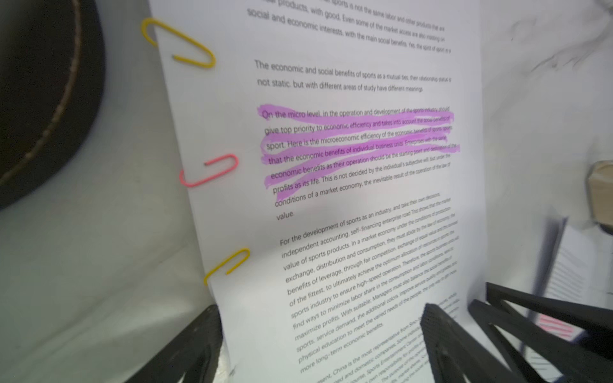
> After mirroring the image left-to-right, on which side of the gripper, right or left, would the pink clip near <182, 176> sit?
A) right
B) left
A) right
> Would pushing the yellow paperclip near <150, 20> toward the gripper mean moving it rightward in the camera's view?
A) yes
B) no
A) yes
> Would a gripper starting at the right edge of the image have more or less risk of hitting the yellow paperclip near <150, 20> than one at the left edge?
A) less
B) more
A) less
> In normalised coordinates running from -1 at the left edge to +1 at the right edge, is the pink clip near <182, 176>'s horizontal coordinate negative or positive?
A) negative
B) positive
A) negative
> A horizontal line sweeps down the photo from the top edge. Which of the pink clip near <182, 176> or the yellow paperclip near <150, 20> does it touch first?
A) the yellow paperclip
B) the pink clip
A) the yellow paperclip
